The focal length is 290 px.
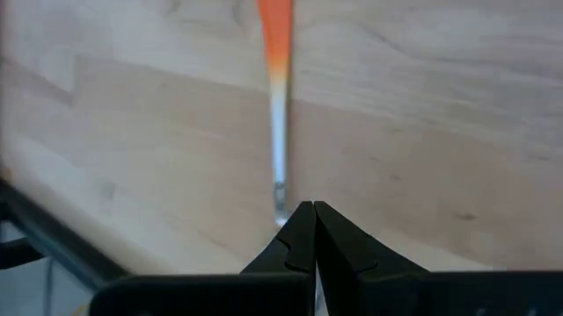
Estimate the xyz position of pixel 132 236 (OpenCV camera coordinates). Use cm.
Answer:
(-11.7, 5.9, 21.9)

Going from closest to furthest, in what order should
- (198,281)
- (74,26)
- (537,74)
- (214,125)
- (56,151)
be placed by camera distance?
1. (198,281)
2. (537,74)
3. (214,125)
4. (74,26)
5. (56,151)

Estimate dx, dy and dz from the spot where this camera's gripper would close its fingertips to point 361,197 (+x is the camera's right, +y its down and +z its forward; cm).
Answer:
(2.6, -0.2, 2.3)

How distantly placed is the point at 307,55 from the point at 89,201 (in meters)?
0.225

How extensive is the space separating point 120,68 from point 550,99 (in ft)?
0.801

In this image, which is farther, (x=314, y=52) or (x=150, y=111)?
(x=150, y=111)

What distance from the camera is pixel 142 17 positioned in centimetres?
19.3

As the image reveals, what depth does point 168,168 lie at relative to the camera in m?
0.194

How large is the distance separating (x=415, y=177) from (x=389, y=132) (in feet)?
0.072

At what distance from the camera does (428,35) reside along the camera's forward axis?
0.114 m

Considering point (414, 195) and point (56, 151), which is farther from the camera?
point (56, 151)

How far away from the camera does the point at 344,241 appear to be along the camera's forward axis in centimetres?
7.2

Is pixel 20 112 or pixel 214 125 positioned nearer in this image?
pixel 214 125

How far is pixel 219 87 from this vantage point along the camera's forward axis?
0.166 metres

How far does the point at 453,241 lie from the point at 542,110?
5.8cm

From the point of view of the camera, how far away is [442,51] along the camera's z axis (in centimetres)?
11.2

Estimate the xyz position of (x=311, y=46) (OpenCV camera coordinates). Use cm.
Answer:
(1.4, -5.6, 13.8)

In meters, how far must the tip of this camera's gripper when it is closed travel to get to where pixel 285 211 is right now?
0.044

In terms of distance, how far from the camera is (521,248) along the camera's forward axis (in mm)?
105

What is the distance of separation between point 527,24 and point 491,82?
0.069ft

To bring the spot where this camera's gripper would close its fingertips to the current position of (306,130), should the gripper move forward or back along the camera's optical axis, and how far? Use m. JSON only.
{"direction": "forward", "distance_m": 0.033}

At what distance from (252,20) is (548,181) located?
0.147 meters

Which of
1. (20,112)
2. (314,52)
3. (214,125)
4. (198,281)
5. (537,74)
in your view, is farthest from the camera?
(20,112)

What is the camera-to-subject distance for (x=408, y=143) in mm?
121

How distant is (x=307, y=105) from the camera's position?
0.142 meters

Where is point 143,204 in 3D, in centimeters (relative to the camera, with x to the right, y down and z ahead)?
(-10.3, 3.2, 20.9)

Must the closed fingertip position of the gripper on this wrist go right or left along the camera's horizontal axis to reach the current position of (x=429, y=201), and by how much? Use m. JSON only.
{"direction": "right", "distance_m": 0.051}
